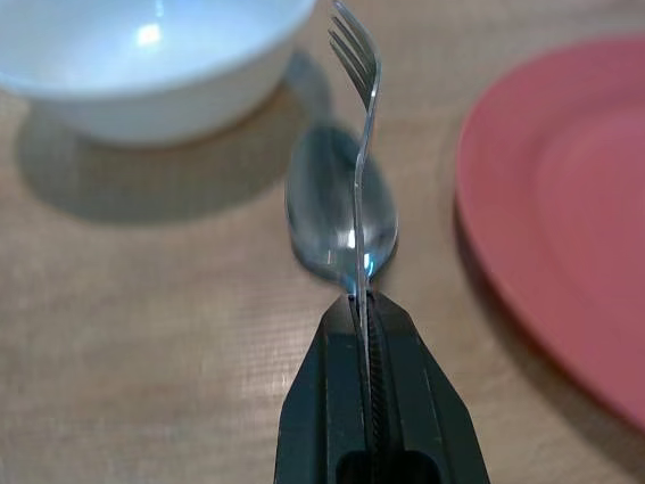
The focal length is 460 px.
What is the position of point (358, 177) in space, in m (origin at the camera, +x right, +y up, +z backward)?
(0.012, 0.021, -0.153)

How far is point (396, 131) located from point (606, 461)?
126 millimetres

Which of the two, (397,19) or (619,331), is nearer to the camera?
(619,331)

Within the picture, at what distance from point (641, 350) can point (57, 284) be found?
0.171 meters

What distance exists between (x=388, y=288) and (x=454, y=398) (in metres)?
0.067

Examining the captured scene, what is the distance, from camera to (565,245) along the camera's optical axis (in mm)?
147

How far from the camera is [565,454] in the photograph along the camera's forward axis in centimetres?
11.2

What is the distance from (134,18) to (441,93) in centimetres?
15.6

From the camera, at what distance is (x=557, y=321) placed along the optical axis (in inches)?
4.83

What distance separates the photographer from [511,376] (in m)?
0.123

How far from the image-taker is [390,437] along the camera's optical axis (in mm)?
66

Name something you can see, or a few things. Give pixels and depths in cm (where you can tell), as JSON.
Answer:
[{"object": "glossy spoon", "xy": [339, 214], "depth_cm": 15.0}, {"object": "thin metal fork", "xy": [368, 91]}]

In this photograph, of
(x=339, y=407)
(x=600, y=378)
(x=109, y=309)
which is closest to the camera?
(x=339, y=407)

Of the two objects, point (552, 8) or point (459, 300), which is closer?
point (459, 300)

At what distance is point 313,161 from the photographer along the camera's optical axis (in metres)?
0.163

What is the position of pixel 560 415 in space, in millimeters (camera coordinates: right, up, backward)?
(61, -44, -117)

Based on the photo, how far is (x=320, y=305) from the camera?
0.457 ft

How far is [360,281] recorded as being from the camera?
0.129 meters
